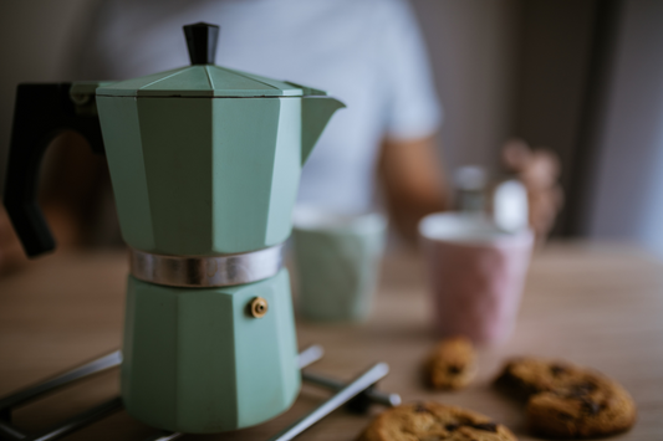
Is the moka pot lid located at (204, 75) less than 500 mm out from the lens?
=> yes
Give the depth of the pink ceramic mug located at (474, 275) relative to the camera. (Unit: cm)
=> 49.6 cm
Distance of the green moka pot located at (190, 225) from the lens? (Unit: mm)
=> 344 mm
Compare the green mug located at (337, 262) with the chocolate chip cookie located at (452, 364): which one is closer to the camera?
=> the chocolate chip cookie
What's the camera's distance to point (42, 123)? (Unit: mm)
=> 376 mm
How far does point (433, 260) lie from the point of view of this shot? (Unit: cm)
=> 51.4 cm
